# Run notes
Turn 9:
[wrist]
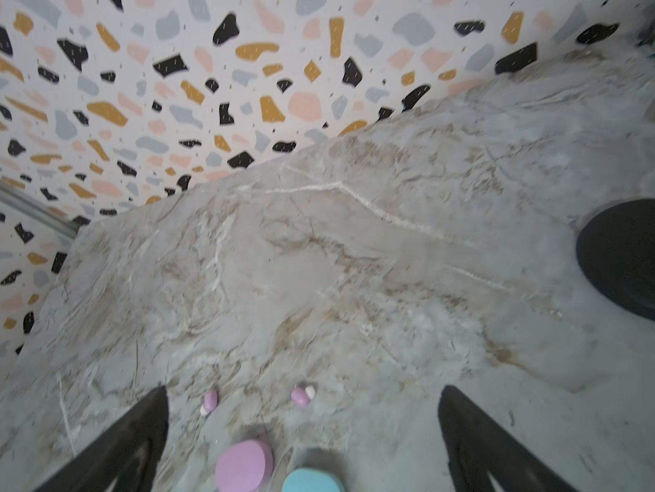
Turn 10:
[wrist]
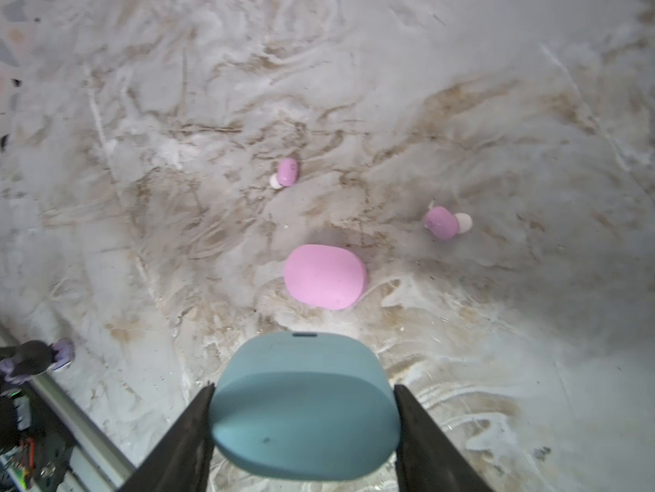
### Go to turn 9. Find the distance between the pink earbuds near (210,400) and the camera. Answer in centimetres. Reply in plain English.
The distance between the lens and the pink earbuds near (210,400) is 33.0 centimetres.

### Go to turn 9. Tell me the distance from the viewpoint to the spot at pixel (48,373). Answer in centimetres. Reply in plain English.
The spot at pixel (48,373) has a depth from the camera of 45.4 centimetres.

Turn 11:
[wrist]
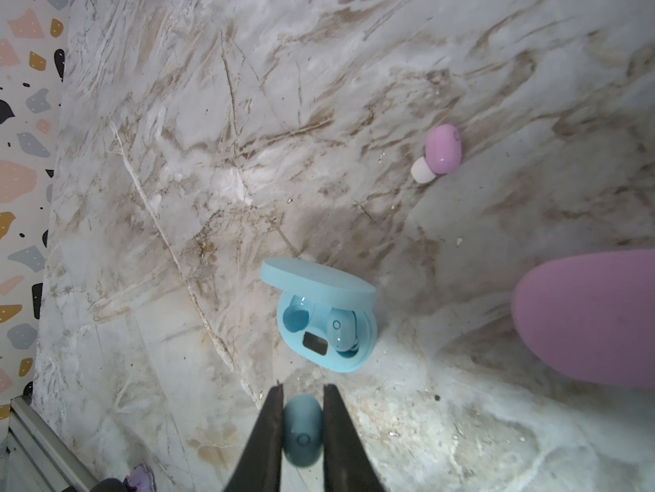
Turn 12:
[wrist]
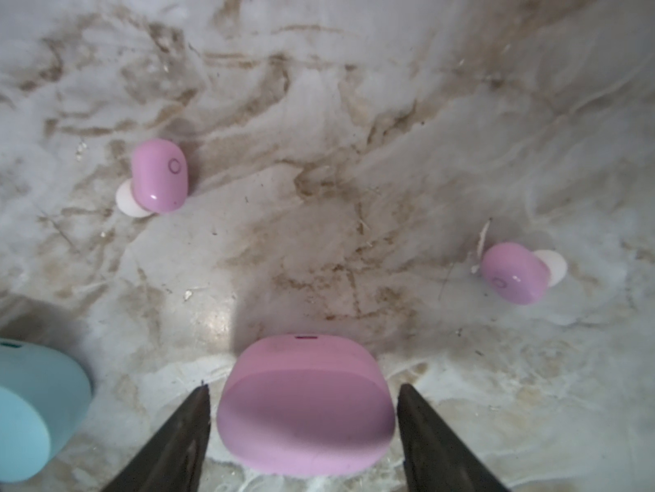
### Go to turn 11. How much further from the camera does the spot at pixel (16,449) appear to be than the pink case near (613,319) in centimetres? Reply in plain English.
The additional distance from the camera to the spot at pixel (16,449), beyond the pink case near (613,319), is 27.4 centimetres.

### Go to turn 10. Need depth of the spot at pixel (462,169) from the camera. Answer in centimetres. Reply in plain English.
The range from the camera to the spot at pixel (462,169) is 19.4 centimetres.

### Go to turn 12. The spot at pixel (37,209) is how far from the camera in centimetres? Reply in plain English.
The spot at pixel (37,209) lies at roughly 9.0 centimetres from the camera.

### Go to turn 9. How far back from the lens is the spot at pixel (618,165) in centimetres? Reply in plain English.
The estimated depth of the spot at pixel (618,165) from the camera is 33.1 centimetres.

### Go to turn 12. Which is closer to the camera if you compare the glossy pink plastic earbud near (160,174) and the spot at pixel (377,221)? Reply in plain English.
The glossy pink plastic earbud near (160,174) and the spot at pixel (377,221) differ in depth, and the closer of them is the glossy pink plastic earbud near (160,174).

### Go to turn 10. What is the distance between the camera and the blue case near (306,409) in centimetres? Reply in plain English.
Along the camera's viewing axis, the blue case near (306,409) is 8.0 centimetres out.

